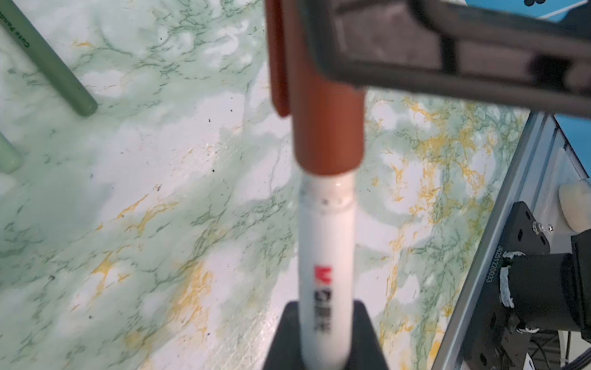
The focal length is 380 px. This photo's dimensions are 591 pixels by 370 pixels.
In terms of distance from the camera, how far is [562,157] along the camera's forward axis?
0.548 metres

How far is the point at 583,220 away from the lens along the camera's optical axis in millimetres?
490

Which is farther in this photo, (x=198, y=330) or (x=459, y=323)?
(x=459, y=323)

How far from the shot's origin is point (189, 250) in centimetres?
23.7

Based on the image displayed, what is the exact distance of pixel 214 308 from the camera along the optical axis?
9.46 inches

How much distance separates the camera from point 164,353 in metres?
0.223

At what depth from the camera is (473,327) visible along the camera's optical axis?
357 mm

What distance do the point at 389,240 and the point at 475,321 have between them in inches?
4.60

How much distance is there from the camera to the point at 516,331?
374mm

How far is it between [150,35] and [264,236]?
0.145 m

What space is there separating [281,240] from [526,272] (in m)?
0.253

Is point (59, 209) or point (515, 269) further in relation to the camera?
point (515, 269)

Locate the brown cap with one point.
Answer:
(328,124)

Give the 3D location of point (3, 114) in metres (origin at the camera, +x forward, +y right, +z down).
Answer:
(0.196, -0.145, -0.035)

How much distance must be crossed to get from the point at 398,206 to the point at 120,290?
0.730 ft

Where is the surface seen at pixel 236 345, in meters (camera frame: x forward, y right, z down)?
(0.244, -0.033, 0.083)

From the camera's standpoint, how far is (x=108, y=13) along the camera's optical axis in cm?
22.7

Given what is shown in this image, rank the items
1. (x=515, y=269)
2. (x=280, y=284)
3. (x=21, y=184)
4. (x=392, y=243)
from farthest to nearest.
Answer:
(x=515, y=269) → (x=392, y=243) → (x=280, y=284) → (x=21, y=184)
